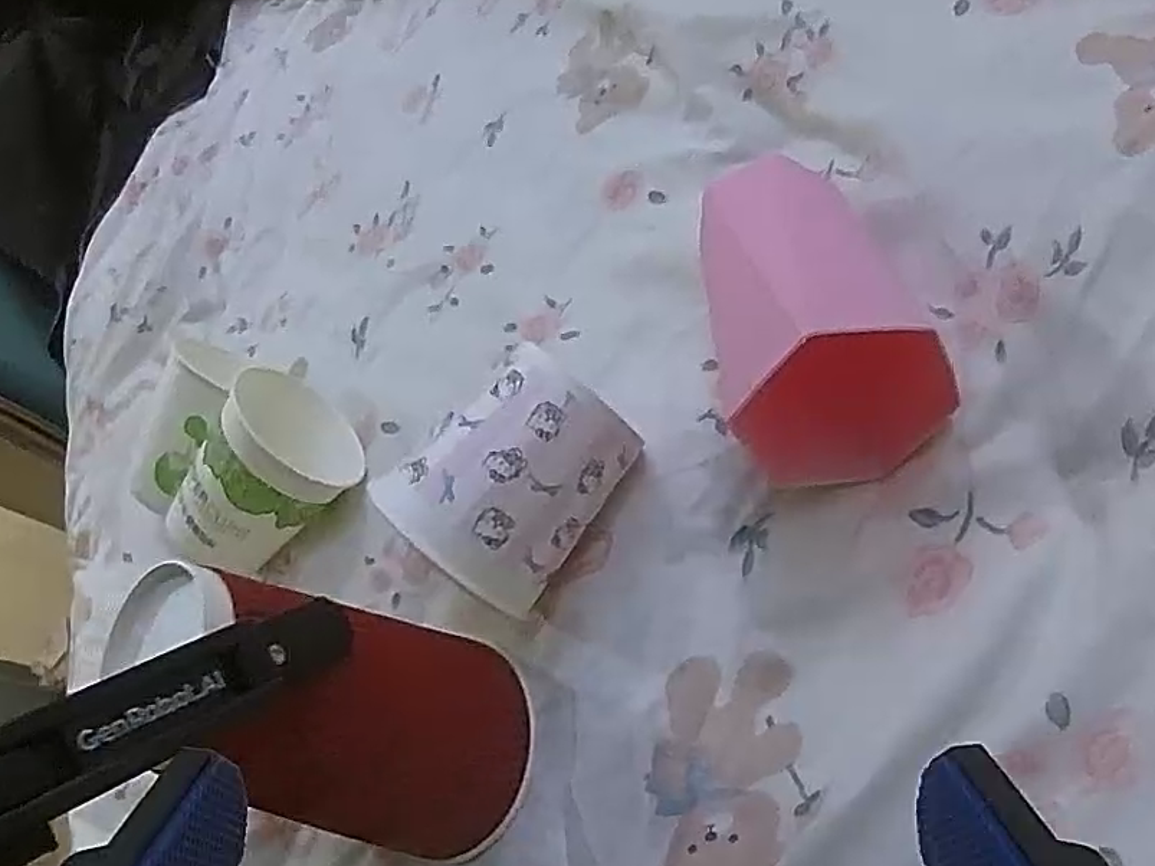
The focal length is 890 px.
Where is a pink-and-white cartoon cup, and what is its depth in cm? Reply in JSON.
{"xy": [508, 486], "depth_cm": 26.8}
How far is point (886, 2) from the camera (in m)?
0.299
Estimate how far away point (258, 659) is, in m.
0.177
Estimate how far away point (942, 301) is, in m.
0.256
